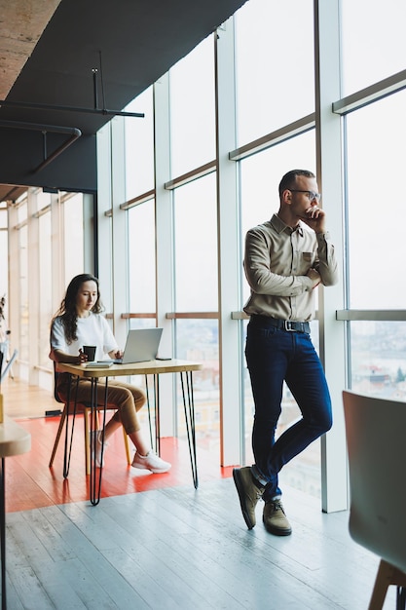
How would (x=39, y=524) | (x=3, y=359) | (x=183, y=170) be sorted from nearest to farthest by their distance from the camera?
(x=3, y=359) < (x=39, y=524) < (x=183, y=170)

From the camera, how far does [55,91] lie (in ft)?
19.2

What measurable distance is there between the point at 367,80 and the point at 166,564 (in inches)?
103

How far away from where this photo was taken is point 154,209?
19.8ft

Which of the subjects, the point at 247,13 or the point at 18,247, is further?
the point at 18,247

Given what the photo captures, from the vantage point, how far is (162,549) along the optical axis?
296 cm

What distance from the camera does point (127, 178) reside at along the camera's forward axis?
6.97 m

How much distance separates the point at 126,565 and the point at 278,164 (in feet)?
8.64

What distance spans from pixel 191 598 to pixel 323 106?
99.9 inches

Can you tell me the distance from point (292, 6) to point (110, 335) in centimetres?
259

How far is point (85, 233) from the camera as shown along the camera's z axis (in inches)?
290

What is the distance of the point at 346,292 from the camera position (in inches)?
143

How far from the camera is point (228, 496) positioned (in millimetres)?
3824

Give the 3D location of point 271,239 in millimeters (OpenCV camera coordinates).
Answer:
(345, -333, 3242)

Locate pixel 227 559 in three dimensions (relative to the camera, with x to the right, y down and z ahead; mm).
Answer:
(107, 1118, 2811)

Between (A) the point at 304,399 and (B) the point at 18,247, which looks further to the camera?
(B) the point at 18,247

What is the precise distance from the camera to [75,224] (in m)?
7.33

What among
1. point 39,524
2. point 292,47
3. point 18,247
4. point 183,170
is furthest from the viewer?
point 18,247

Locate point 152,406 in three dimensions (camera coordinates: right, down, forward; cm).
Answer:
(-49, 98, 616)

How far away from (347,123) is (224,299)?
1568 millimetres

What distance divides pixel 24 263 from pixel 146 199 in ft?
5.02

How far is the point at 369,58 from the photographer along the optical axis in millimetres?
3389

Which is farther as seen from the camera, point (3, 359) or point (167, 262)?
point (167, 262)
